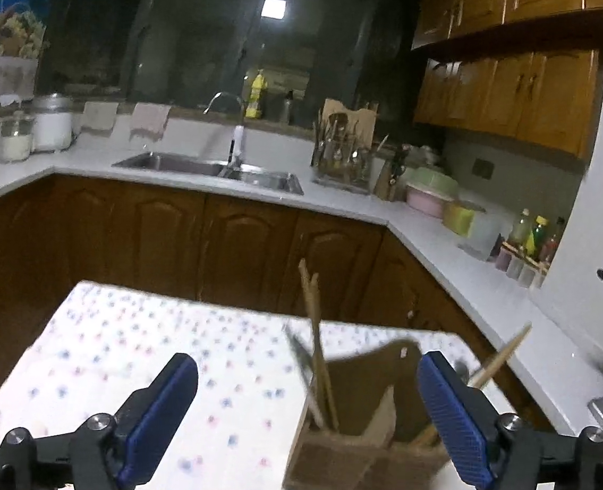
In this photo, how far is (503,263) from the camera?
3.295 feet

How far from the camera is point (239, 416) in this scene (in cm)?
35.6

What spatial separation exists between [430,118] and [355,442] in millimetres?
1674

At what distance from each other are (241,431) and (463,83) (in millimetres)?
1587

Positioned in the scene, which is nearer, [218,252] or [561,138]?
[561,138]

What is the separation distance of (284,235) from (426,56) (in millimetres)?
1350

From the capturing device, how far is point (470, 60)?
1.207 metres

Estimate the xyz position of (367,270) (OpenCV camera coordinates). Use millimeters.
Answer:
(282, 105, 1372)

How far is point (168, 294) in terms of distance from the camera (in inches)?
52.06

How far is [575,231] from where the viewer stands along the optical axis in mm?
689

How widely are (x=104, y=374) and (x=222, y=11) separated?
194.4cm

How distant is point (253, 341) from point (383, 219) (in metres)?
0.918

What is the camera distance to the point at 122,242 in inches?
47.72

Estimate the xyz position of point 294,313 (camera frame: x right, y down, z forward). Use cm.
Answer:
(-3.3, 30.1, 141.8)

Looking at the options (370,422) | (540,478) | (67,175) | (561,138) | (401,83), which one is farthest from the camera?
(401,83)

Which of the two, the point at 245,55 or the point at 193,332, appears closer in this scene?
the point at 193,332

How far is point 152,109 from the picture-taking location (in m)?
1.502

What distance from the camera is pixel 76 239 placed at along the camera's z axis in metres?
1.178

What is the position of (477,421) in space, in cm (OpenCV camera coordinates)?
(4.7, 4.6, 6.9)

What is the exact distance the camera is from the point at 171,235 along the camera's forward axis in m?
1.229

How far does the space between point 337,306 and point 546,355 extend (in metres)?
0.972

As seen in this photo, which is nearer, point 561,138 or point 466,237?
point 561,138

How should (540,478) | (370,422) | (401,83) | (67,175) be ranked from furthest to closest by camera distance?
(401,83) > (67,175) > (370,422) > (540,478)
